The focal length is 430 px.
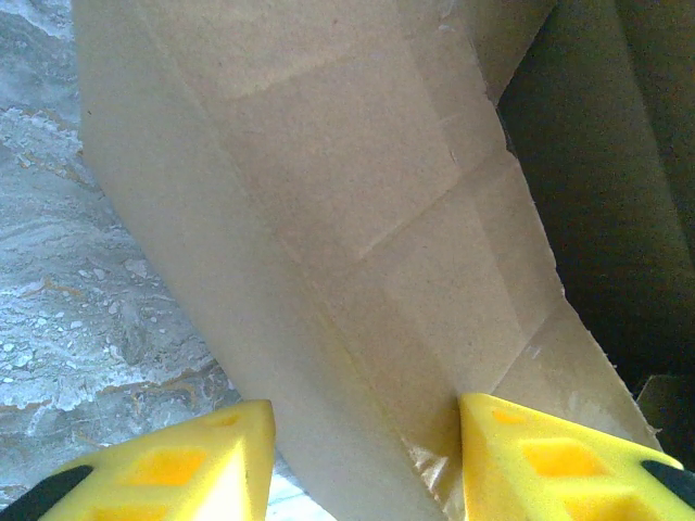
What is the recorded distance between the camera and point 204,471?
2.43 inches

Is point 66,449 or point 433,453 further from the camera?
point 66,449

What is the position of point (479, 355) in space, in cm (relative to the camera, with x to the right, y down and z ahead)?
(2.8, 2.1, 9.3)

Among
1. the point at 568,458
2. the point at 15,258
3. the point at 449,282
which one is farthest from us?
the point at 15,258

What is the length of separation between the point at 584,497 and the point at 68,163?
21.8 cm

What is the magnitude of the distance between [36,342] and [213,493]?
167 mm

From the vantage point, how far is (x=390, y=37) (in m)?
0.084

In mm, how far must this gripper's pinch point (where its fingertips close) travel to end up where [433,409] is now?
18

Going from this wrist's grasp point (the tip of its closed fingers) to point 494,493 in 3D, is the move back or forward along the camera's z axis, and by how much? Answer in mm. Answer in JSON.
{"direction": "back", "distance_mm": 29}

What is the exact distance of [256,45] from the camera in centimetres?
6.8

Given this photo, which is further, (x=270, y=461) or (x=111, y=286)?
(x=111, y=286)

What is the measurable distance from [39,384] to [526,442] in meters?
0.197

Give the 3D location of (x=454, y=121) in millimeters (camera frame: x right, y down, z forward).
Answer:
(22, -31, 93)

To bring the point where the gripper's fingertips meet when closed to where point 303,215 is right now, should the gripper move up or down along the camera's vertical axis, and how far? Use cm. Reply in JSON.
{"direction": "up", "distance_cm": 4.3}

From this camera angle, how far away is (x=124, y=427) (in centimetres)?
19.6

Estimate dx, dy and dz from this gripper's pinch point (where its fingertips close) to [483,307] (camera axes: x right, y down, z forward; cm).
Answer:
(2.8, -2.5, 0.2)

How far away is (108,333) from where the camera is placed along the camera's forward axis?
0.194 metres

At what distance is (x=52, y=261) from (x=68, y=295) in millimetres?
16

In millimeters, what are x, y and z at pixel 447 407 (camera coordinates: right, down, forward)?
(19, 30, 86)

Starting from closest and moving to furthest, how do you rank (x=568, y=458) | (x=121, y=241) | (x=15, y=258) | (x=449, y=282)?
(x=568, y=458), (x=449, y=282), (x=15, y=258), (x=121, y=241)

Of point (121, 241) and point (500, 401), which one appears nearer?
point (500, 401)

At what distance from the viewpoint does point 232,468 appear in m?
0.066

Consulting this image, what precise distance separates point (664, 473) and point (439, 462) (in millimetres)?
37

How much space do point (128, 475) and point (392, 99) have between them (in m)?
0.079

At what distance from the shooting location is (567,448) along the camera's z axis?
0.068 metres

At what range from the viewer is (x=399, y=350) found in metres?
0.082

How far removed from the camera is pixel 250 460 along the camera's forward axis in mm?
75
